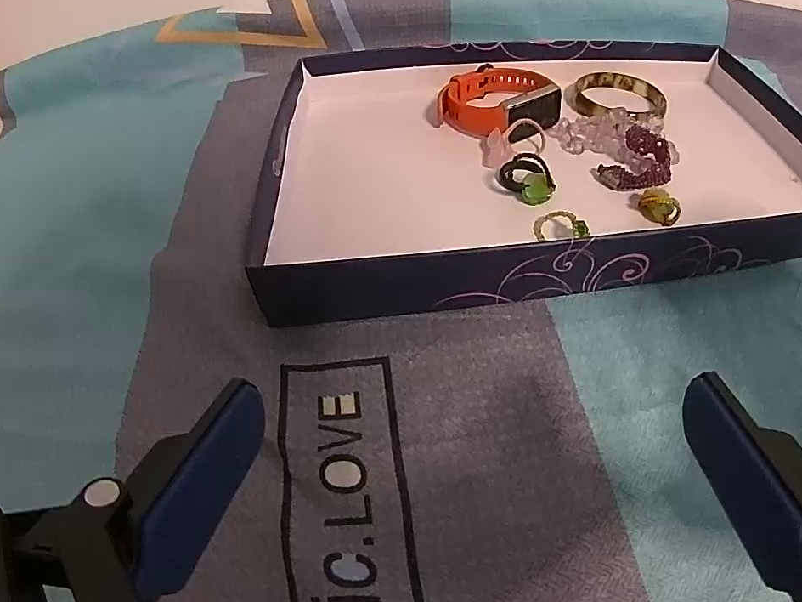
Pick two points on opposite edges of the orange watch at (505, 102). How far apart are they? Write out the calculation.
Real span ~ 6.9 cm
Edge pixels: (439, 96), (560, 108)
Apparent span = sqrt((560 - 439)**2 + (108 - 96)**2) = 122 px
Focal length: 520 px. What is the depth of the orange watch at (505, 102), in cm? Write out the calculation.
Distance = focal length * real span / apparent span = 520 * 6.9 / 122 = 29.4 cm
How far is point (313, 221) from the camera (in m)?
0.232
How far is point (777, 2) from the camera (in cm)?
42.0
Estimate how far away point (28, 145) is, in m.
0.300
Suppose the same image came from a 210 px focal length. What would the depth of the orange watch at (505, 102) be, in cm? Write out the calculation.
Distance = focal length * real span / apparent span = 210 * 6.9 / 122 = 11.9 cm
